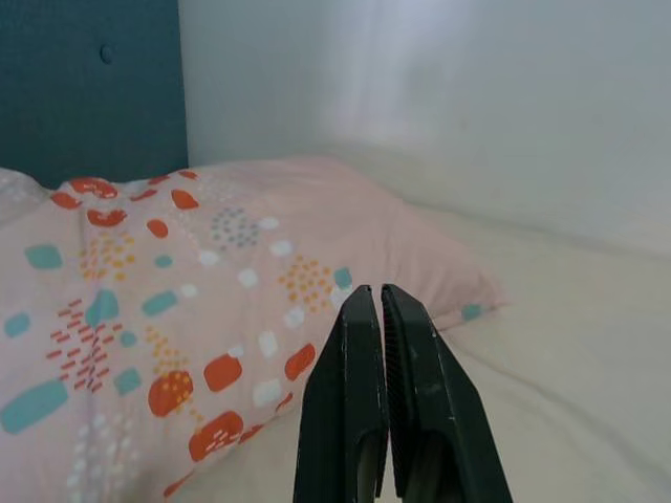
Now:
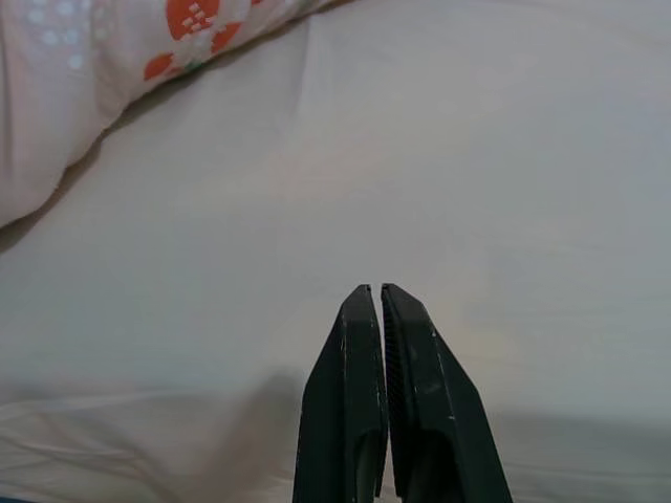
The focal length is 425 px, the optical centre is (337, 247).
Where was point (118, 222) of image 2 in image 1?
out of view
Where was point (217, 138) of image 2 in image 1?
out of view
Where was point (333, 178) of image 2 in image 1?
out of view
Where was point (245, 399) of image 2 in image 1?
out of view
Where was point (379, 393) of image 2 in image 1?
on the gripper
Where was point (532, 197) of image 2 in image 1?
out of view
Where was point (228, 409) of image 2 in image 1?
out of view
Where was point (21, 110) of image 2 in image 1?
out of view
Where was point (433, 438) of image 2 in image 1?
on the gripper
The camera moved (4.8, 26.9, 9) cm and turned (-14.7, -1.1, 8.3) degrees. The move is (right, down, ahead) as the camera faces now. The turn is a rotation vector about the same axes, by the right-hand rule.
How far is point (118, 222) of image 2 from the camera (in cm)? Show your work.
In image 1: out of view, so can't triangulate
Depth ≈ 23.9 cm
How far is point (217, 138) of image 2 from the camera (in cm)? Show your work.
In image 1: out of view, so can't triangulate
Depth ≈ 29.0 cm
